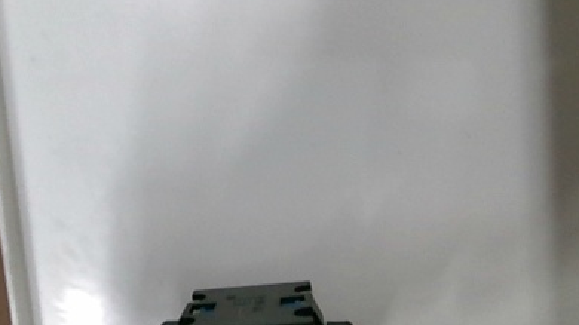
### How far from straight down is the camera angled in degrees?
8

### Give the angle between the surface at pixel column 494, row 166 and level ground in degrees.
2

